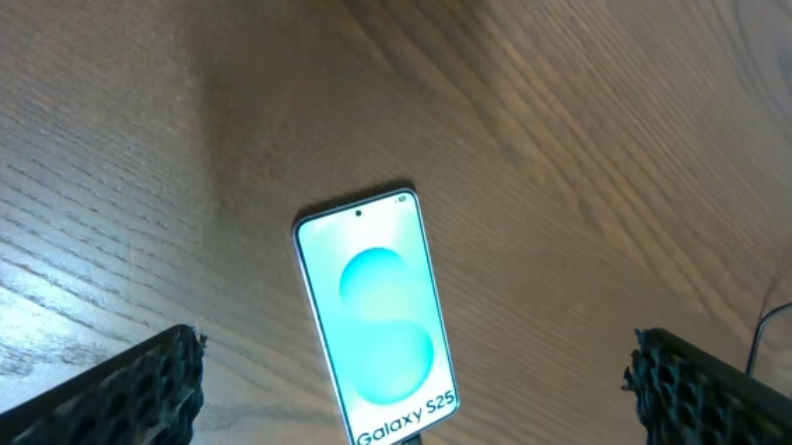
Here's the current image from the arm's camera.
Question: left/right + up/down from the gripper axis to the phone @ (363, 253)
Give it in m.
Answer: 0.027 metres left, then 0.063 metres down

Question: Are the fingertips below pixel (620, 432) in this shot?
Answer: no

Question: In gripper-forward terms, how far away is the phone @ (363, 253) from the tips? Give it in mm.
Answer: 133 millimetres

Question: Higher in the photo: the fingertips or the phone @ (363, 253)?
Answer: the phone @ (363, 253)

